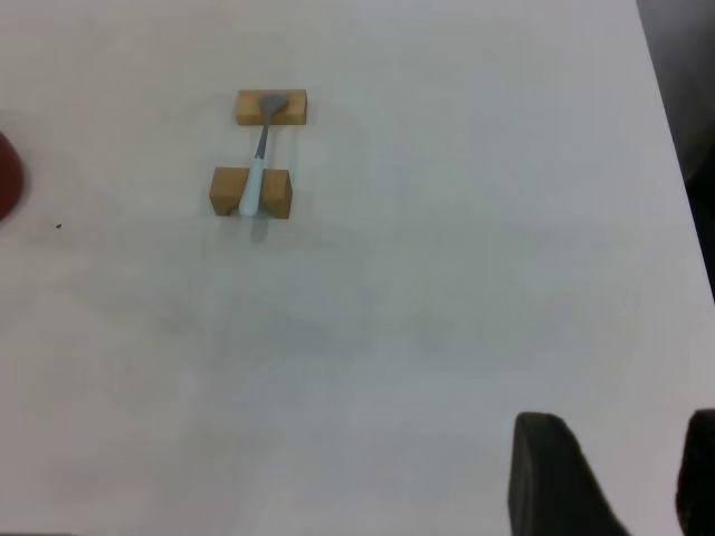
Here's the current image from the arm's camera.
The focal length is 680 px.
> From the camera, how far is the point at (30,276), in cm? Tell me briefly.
From where the picture was taken, the point at (30,276) is about 55.0 centimetres away.
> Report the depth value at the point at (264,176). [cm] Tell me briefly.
The distance between the lens and the point at (264,176) is 55.5 centimetres.
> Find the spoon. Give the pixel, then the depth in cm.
(256,179), 54.2 centimetres
